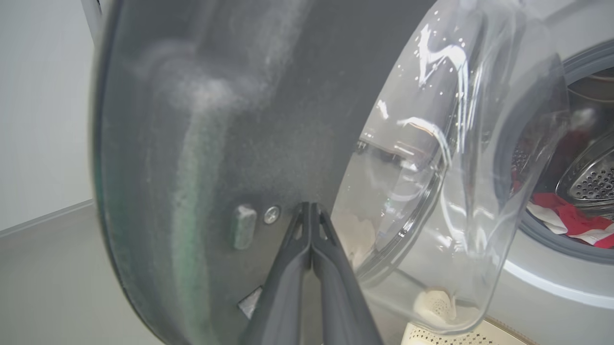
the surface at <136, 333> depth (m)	0.422
